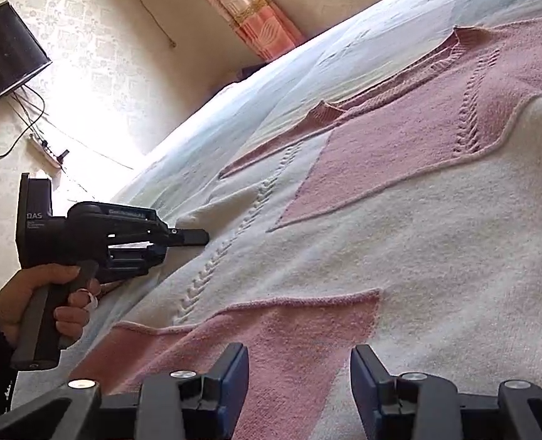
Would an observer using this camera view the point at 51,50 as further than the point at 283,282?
Yes

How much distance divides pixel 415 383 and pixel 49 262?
386mm

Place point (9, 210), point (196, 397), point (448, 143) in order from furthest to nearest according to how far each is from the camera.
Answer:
point (9, 210) > point (448, 143) > point (196, 397)

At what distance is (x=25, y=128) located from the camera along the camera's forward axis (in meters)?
1.967

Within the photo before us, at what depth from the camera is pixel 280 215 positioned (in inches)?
16.29

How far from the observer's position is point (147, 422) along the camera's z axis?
0.074 metres

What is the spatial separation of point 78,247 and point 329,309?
0.259 meters

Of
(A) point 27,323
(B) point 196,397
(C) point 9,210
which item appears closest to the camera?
(B) point 196,397

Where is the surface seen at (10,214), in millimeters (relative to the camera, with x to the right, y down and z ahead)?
(-1142, -41, 1825)

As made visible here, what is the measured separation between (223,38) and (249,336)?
2892mm

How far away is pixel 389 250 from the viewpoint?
0.860 feet

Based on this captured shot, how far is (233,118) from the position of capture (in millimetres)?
1057

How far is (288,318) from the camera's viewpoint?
0.268 m

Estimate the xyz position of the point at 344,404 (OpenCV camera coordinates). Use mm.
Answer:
(31, 79, 187)

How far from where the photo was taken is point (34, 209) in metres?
0.409

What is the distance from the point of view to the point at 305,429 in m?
0.190

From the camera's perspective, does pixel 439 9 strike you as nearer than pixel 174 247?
No

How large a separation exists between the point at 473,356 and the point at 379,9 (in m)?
1.218

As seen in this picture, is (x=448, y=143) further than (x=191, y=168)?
No

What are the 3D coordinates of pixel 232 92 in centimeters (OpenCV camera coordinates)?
(-14.6, -47.5, 169.6)

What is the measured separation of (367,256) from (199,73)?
2872 millimetres

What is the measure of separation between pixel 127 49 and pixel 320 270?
2624 millimetres

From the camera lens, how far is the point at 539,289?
166mm
